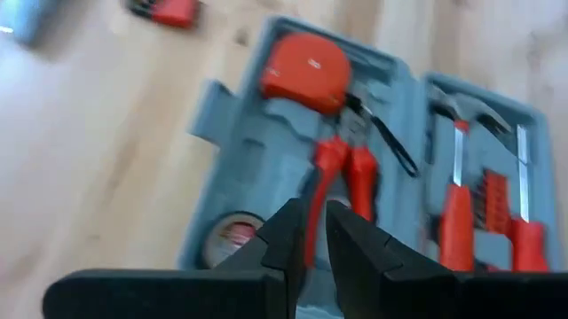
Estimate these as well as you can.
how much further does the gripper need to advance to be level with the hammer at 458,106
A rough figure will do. 6 in.
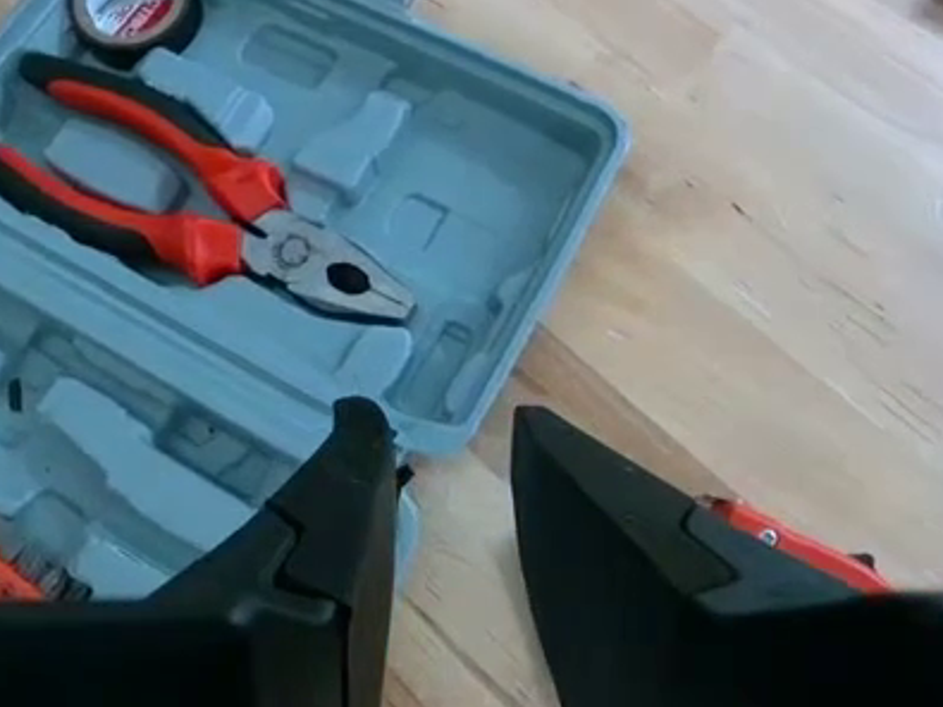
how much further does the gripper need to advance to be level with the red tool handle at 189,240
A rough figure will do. 5 in.
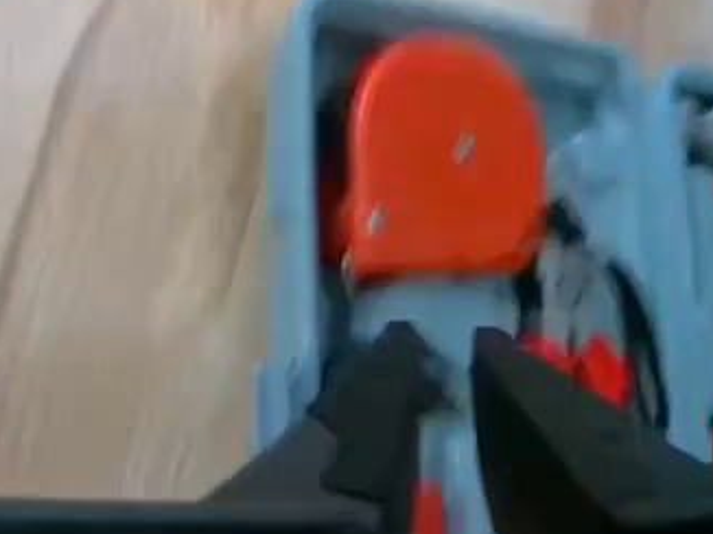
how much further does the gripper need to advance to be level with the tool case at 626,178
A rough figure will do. 4 in.
